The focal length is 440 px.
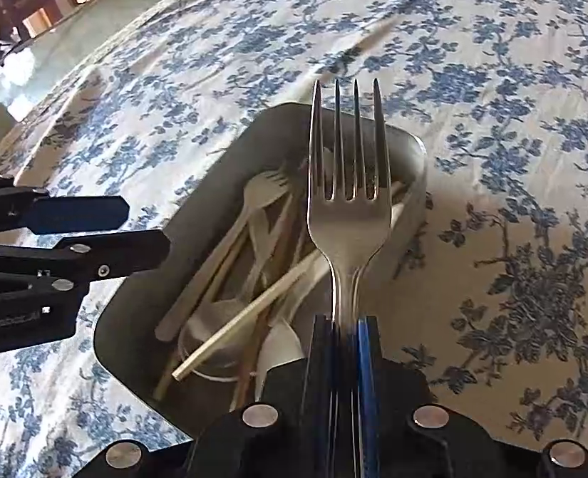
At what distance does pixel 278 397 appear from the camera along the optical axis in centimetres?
9.1

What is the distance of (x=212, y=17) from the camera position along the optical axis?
20.40 inches

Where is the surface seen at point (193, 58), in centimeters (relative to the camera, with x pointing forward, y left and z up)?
(46.6, 11.9, 20.5)

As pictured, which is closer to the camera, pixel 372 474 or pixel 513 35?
pixel 372 474

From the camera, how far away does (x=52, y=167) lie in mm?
414

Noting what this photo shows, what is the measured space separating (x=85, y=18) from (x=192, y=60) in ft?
1.28

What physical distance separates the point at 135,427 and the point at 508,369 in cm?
22.5

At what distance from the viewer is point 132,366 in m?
0.25

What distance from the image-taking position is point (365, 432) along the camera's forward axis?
0.257ft

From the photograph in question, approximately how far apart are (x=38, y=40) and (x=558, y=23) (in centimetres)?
85.3

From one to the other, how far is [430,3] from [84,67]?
45.9cm

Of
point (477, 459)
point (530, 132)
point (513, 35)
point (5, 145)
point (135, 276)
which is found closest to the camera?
point (477, 459)

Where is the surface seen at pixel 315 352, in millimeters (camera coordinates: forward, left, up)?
(104, -5, -28)

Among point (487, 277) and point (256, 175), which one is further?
point (256, 175)

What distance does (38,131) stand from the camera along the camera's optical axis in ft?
1.52

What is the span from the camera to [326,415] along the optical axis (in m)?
0.08

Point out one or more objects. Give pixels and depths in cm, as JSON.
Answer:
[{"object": "steel fork", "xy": [351, 199], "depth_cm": 14.1}]

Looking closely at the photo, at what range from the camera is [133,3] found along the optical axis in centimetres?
63.8
